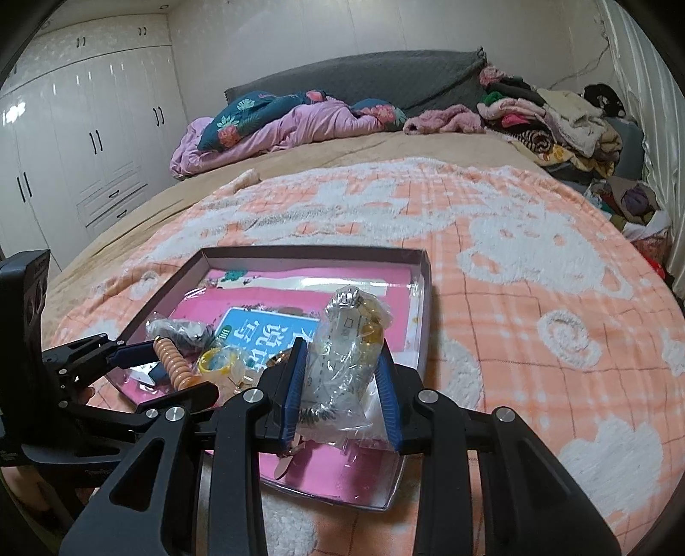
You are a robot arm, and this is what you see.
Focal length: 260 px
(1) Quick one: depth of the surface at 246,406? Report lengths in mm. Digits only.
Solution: 70
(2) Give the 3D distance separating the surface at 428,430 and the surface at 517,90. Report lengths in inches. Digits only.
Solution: 73.3
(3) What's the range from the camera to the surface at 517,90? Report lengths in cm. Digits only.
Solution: 99.5
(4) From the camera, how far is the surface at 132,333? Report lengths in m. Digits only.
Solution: 0.231
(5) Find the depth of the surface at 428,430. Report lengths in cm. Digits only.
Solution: 6.5
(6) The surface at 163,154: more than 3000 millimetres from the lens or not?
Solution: no
